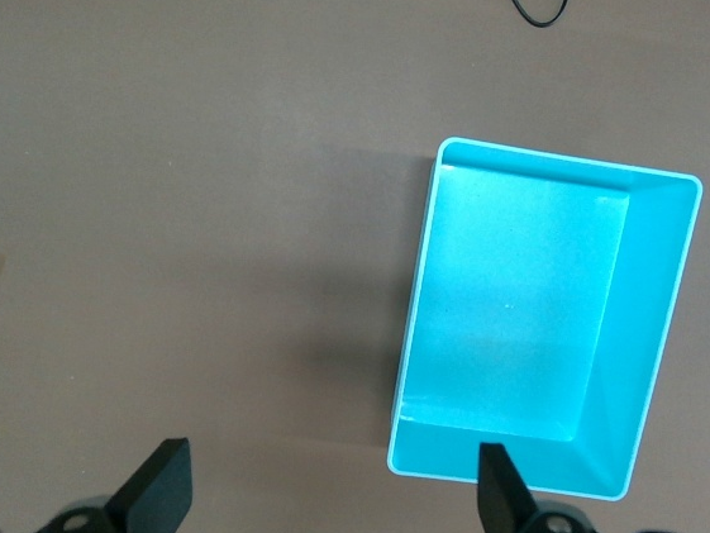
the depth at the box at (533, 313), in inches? 21.3 in
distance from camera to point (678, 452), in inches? 21.9 in
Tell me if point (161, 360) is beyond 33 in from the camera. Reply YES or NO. NO
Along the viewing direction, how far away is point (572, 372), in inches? 21.5 in
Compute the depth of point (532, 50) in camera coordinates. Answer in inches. 19.9 in
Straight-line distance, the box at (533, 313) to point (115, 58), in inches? 20.6 in
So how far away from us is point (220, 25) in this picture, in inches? 20.1 in
